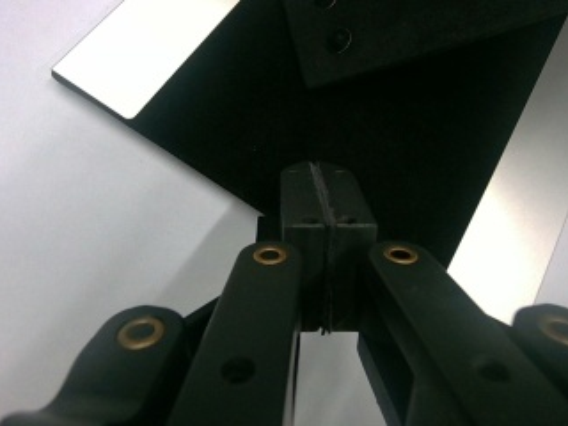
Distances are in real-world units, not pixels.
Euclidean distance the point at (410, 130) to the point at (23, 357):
131 millimetres
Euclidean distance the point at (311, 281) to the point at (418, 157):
69 millimetres
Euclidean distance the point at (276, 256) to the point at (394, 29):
79 millimetres
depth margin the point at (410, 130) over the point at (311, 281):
49 millimetres
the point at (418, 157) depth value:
129 millimetres
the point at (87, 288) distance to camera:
103 millimetres
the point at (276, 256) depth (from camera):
76 millimetres
